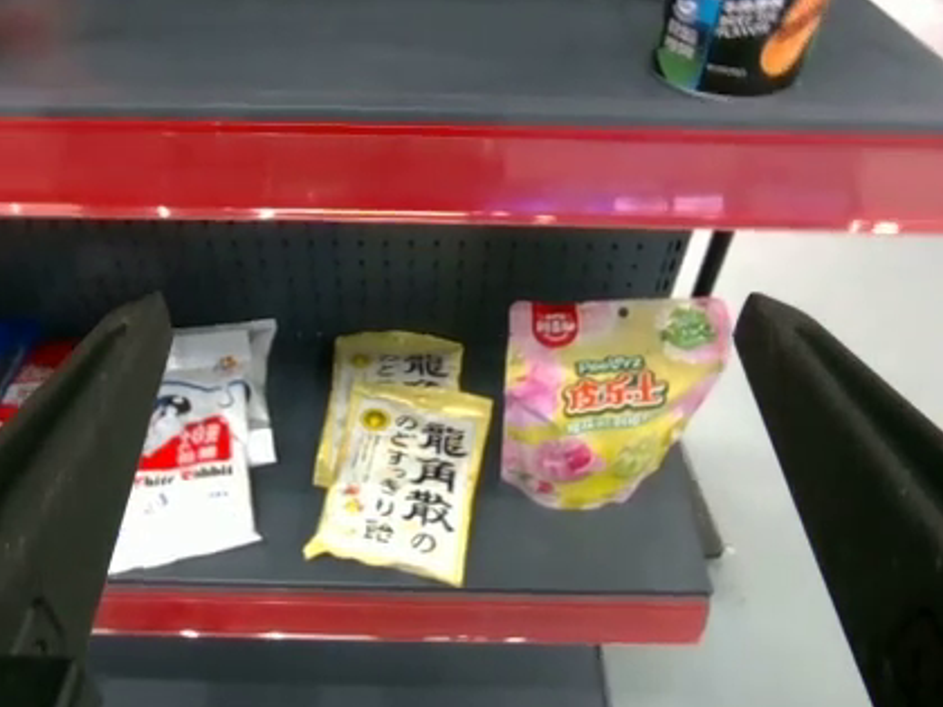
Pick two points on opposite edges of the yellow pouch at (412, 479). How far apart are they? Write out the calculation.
Actual size ≈ 12.0 cm
Edge pixels: (338, 466), (472, 491)
Size in pixels = √((472 − 338)² + (491 − 466)²) = 136 px
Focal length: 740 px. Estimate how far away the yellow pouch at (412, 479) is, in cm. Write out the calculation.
Depth = focal length × actual size / size in pixels = 740 × 12.0 / 136 = 65.3 cm
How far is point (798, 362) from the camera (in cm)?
10.6
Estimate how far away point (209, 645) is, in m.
0.988
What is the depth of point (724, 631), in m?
1.105
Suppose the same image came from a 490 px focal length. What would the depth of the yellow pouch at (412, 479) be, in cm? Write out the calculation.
Depth = focal length × actual size / size in pixels = 490 × 12.0 / 136 = 43.2 cm
